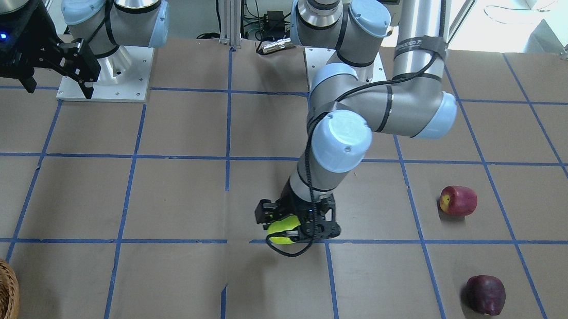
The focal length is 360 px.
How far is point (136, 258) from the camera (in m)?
0.83
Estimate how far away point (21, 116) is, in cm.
100.6
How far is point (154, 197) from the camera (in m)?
0.90
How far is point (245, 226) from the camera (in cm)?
87.2
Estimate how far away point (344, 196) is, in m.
0.93
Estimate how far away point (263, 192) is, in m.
0.93
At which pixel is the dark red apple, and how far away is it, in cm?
(486, 294), 75.0 cm
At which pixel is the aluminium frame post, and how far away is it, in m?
(229, 10), 1.090 m
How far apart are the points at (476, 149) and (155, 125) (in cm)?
92.1
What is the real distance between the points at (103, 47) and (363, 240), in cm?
85.2
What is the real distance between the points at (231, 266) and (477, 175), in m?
0.72
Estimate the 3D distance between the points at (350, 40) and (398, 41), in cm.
41.8
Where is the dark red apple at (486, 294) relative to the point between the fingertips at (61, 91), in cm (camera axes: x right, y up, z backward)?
79.7, -37.8, -17.0
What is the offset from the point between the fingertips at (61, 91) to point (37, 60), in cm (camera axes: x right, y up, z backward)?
1.4, 1.8, 8.7
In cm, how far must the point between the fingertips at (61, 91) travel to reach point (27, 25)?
15.7
